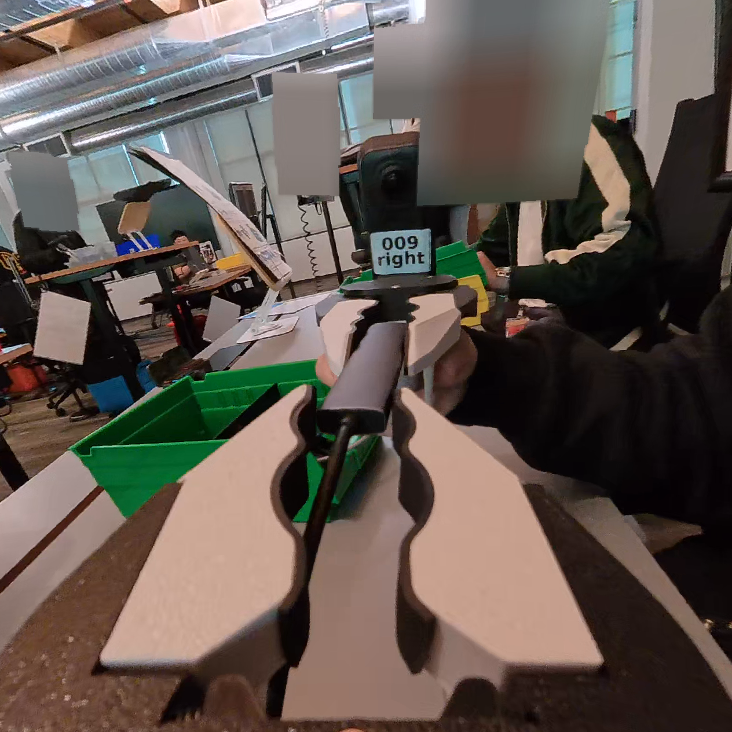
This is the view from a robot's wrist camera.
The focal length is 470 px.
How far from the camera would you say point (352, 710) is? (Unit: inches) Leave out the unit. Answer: 9.6
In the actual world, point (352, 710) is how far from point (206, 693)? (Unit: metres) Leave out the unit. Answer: 0.245
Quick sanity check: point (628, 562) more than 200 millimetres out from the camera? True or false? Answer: True.
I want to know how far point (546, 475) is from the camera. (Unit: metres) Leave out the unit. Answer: 0.431
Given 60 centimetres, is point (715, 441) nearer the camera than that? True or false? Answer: True.
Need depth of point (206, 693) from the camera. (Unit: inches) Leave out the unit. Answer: 2.2
